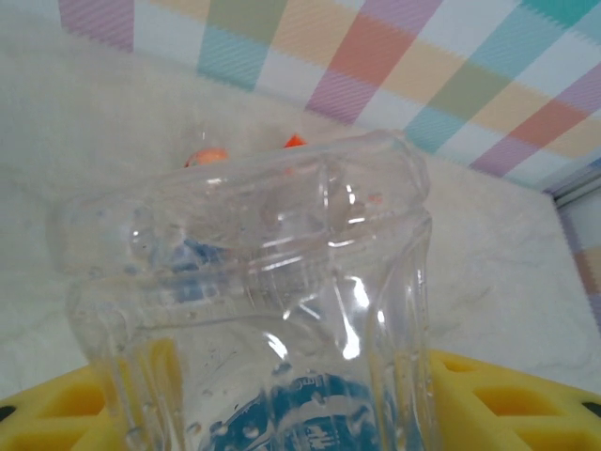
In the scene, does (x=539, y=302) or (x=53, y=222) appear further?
(x=539, y=302)

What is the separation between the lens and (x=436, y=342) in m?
0.483

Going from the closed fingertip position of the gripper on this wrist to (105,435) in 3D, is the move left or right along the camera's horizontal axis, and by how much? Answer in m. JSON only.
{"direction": "left", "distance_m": 0.031}

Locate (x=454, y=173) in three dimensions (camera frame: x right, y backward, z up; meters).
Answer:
(0.288, -0.666, 0.097)

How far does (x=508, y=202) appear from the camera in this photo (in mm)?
691

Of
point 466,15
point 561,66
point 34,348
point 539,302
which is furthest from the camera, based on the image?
point 539,302

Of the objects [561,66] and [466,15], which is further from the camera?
[561,66]

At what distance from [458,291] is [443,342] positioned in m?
0.088

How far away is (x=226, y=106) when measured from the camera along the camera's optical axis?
52.7 cm

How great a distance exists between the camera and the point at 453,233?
591 mm

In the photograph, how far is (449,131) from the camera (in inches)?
24.97

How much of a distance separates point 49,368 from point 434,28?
1.874ft

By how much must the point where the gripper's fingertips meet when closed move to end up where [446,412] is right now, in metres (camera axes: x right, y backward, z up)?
(0.030, 0.019, -0.002)

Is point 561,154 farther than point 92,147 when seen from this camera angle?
Yes

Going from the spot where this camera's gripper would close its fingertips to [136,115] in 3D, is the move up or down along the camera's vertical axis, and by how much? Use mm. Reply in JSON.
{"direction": "up", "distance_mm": 176}

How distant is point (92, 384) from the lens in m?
0.071

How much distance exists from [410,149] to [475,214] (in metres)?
0.158

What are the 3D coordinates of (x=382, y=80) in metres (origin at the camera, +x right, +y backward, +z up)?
(0.130, -0.547, 0.218)

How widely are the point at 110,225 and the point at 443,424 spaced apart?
1.234 feet

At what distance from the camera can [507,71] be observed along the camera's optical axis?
1.745ft

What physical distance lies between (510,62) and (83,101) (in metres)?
0.574

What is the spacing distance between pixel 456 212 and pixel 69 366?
1.892 ft

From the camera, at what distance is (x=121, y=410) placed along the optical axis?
0.209 ft

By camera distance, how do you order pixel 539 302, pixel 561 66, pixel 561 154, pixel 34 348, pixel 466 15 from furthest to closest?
pixel 561 154 → pixel 539 302 → pixel 561 66 → pixel 466 15 → pixel 34 348

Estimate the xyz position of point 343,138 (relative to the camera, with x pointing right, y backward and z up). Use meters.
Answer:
(0.077, -0.592, 0.141)

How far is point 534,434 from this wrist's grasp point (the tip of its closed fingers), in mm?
52

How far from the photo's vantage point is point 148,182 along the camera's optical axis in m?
0.421
